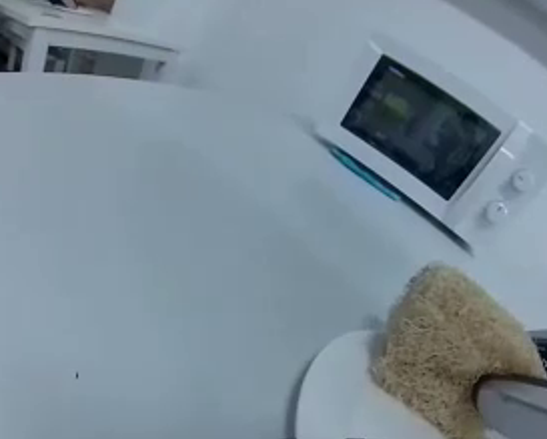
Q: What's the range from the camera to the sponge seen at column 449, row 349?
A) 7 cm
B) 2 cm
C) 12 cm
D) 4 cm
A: C) 12 cm
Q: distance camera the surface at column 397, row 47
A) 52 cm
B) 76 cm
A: A) 52 cm
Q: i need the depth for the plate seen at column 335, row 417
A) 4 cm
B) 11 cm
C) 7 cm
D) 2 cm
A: B) 11 cm
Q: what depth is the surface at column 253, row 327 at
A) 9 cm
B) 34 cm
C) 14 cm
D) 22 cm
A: C) 14 cm
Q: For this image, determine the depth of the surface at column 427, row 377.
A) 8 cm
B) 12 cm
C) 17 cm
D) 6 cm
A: B) 12 cm
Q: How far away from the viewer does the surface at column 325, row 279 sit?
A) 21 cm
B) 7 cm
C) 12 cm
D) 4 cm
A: A) 21 cm
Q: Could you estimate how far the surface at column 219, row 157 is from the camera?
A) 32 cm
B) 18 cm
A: A) 32 cm
